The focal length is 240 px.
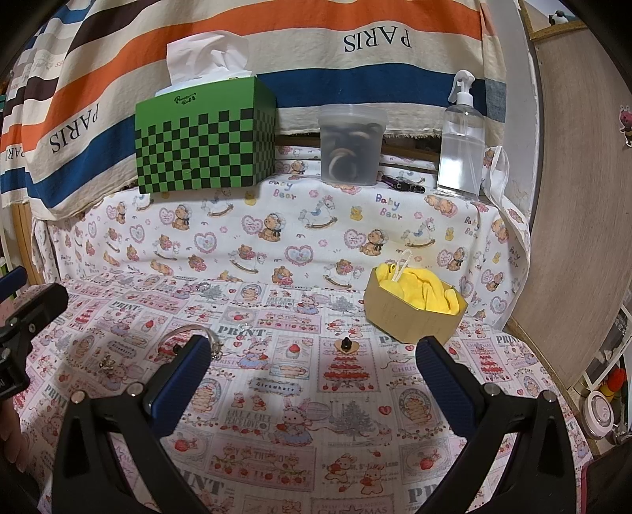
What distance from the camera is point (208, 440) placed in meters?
0.128

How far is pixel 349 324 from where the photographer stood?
0.272m

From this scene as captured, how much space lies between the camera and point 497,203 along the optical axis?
0.266m

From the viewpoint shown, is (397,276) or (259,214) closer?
(397,276)

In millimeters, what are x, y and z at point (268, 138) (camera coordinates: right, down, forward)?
(-63, -178, 297)

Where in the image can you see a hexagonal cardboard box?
(415, 312)

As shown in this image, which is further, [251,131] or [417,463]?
[251,131]

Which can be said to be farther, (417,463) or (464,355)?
(464,355)

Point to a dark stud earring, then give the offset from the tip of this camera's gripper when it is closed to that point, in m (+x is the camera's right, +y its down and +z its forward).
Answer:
(347,343), offset (0.032, 0.040, 0.103)

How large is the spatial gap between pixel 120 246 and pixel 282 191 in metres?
0.305

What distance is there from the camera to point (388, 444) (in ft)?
0.439

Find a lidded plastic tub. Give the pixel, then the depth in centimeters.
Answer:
(352, 146), 26.9 centimeters

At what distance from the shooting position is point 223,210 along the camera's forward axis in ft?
0.952

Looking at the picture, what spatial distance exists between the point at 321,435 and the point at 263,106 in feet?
1.131

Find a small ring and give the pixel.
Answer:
(205,288)

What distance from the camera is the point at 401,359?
0.212m

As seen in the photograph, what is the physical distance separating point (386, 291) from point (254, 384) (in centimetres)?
15.3

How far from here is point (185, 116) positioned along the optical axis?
21.4cm

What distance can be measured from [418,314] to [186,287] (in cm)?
30.2

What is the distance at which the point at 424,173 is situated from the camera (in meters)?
0.358

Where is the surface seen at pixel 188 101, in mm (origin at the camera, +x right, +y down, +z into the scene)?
(-147, -192, 205)

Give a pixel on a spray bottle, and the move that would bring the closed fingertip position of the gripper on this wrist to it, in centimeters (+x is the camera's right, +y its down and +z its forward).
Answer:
(462, 135), offset (21.8, -23.1, 13.9)

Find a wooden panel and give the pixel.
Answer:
[573,198]
